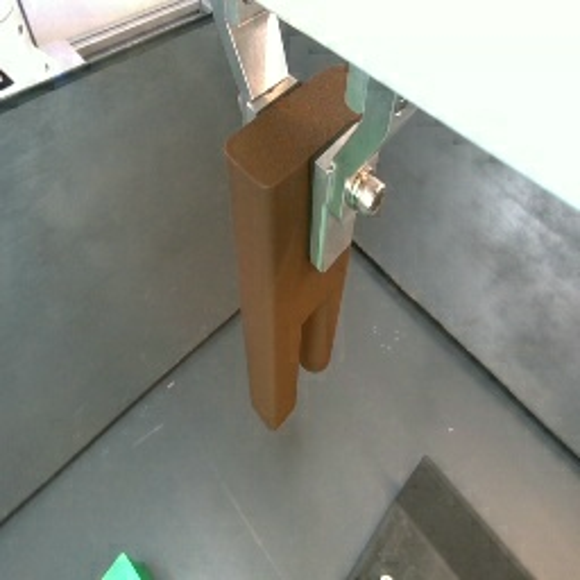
### the surface at (171,241) further from lens than the surface at (386,284)
Yes or no?
No.

### The surface at (420,350) is how far from the camera? Use a full sentence.
From the look of it, the surface at (420,350) is 0.379 m from the camera.

### What is the Euclidean distance between the surface at (386,284) and the surface at (218,538)? Use a full sentence.
The estimated distance from the surface at (218,538) to the surface at (386,284) is 0.269 m.

### Estimate how far from the lens the surface at (218,538) is. Tell me briefly.
The surface at (218,538) is at a depth of 0.287 m.

### From the viewpoint of this shot, is the surface at (275,479) under 0.1 m away? Yes or no?
No.

### Quick one: depth of the surface at (560,211)? Use a full sentence.
Measured from the camera, the surface at (560,211) is 0.337 m away.

### Please determine how far apart the surface at (424,159) and the surface at (171,241) are. Use a full sentence.
The distance from the surface at (424,159) to the surface at (171,241) is 0.286 m.

